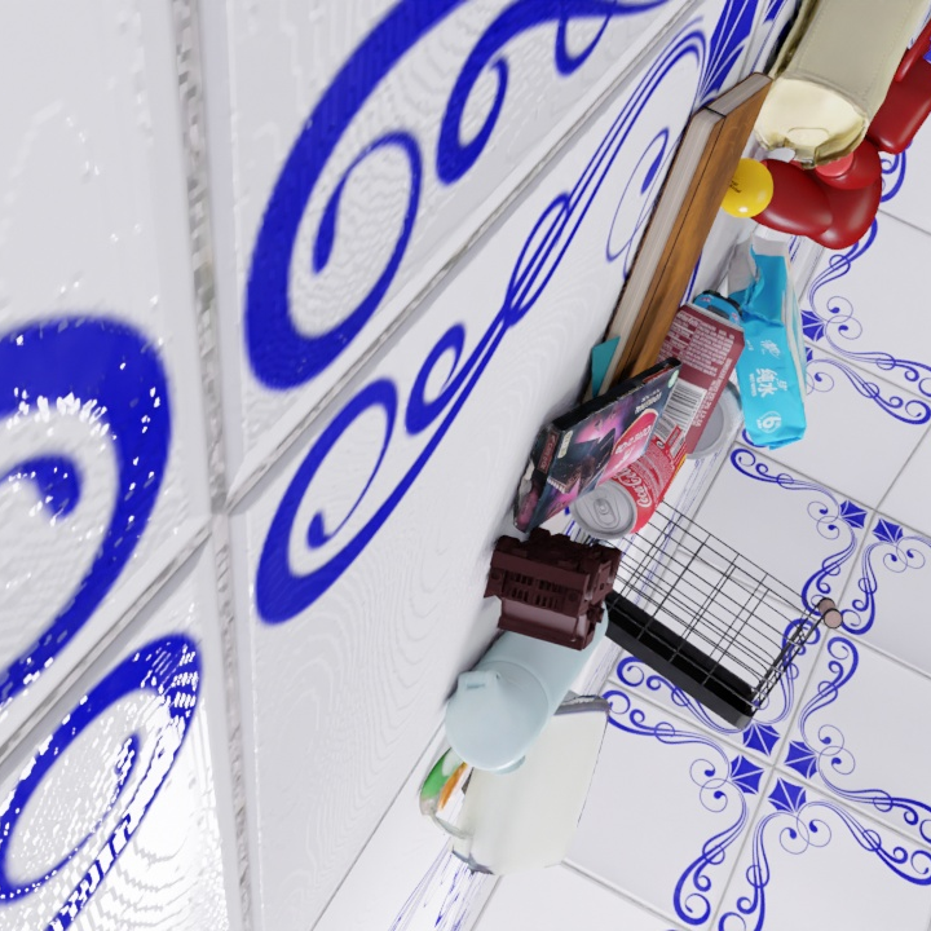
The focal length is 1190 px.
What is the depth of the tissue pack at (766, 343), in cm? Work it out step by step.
Opposite edges: (757, 238), (779, 448)
Real size ≈ 20.6 cm
Apparent size = sqrt((779 - 757)^2 + (448 - 238)^2) = 211 px
Distance = focal length * real size / apparent size = 1190 * 20.6 / 211 = 116.2 cm
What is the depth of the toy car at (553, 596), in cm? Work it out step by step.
Opposite edges: (490, 561), (612, 592)
Real size ≈ 7.9 cm
Apparent size = sqrt((612 - 490)^2 + (592 - 561)^2) = 126 px
Distance = focal length * real size / apparent size = 1190 * 7.9 / 126 = 74.6 cm
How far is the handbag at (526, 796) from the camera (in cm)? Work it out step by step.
Opposite edges: (422, 784), (590, 784)
Real size ≈ 13.4 cm
Apparent size = 590 - 422 = 168 px
Distance = focal length * real size / apparent size = 1190 * 13.4 / 168 = 94.9 cm
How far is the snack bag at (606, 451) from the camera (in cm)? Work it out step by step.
Opposite edges: (677, 360), (517, 528)
Real size ≈ 14.1 cm
Apparent size = sqrt((677 - 517)^2 + (528 - 360)^2) = 232 px
Distance = focal length * real size / apparent size = 1190 * 14.1 / 232 = 72.3 cm
